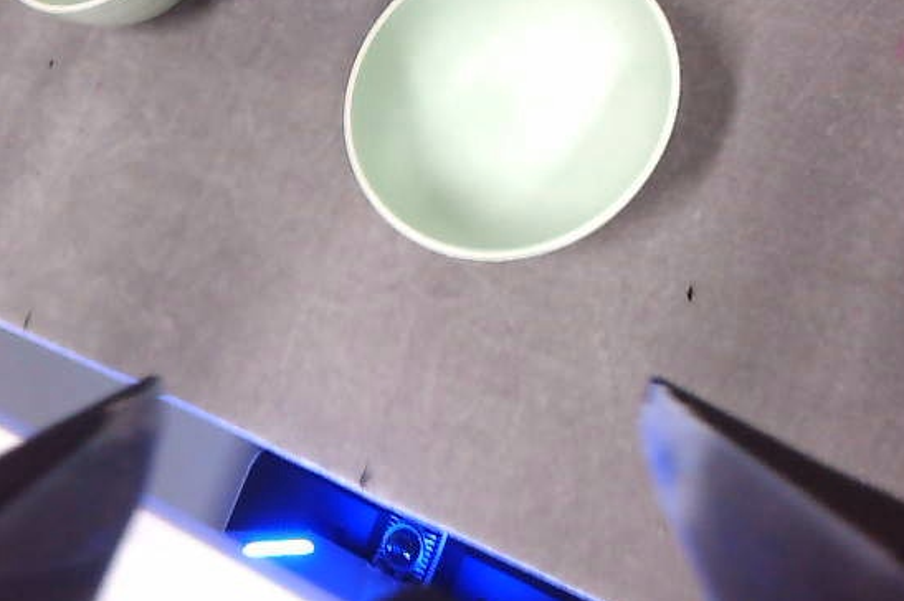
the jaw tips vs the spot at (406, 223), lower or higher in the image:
lower
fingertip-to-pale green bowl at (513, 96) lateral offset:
right: 5.2 cm
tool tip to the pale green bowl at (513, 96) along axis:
24.6 cm
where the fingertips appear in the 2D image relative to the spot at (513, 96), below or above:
below
